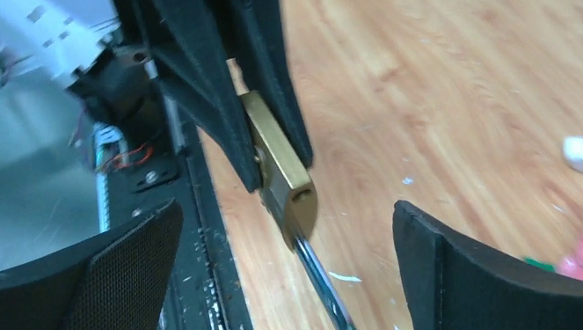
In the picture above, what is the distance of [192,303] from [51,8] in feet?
1.150

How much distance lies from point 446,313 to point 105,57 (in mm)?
457

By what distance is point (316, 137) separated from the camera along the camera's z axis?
504 mm

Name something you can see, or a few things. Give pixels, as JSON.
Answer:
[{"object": "key", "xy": [331, 299]}]

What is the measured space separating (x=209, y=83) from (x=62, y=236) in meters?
0.466

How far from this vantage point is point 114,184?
20.84 inches

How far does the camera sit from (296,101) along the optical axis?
0.156 meters

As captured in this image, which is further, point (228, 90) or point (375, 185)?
point (375, 185)

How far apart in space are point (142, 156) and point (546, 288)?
537 mm

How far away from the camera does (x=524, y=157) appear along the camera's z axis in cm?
43.1

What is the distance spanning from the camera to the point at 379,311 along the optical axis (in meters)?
0.384

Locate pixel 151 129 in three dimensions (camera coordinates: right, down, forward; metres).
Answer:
(-0.195, -0.049, 0.532)

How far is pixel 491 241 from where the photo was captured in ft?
1.292

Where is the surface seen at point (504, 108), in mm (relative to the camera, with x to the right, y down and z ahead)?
(270, -71, 468)

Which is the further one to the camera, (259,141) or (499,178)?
(499,178)

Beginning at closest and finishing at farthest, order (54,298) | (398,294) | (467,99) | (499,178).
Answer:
(54,298) < (398,294) < (499,178) < (467,99)

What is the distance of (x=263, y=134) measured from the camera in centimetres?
14.7

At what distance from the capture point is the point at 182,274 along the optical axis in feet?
1.465
